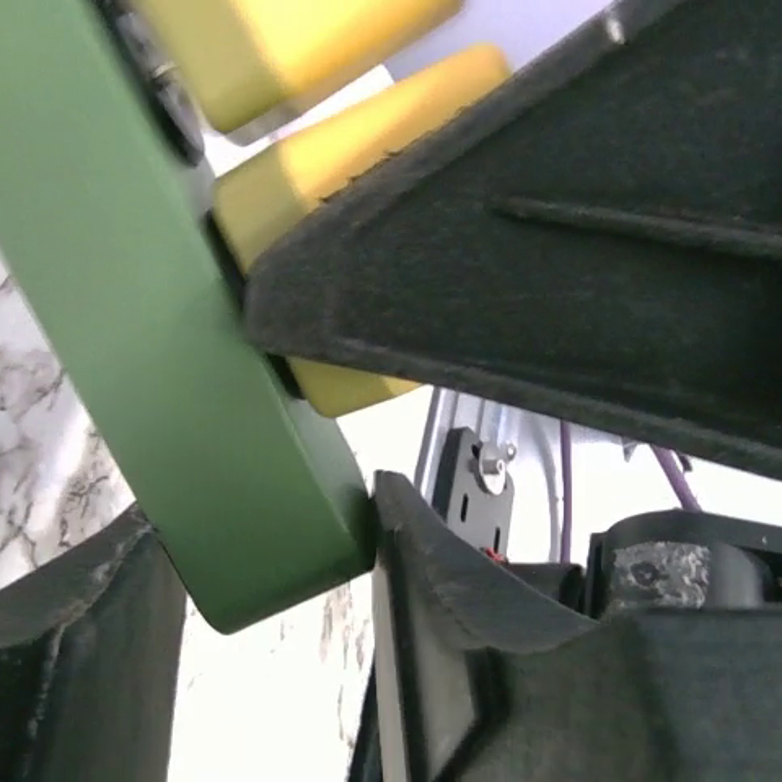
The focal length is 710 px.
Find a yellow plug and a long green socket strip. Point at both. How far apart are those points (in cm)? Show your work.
Yellow plug: pixel (303, 170), depth: about 9.5 cm
Long green socket strip: pixel (237, 463), depth: about 10.9 cm
Difference across the image: about 4.2 cm
Depth difference = 10.9 - 9.5 = 1.4 cm
Straight-line distance = sqrt(difference across the image^2 + depth difference^2) = sqrt(4.2^2 + 1.4^2) = 4.4 cm
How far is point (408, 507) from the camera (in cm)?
11.9
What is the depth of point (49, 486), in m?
0.194
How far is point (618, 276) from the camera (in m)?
0.084
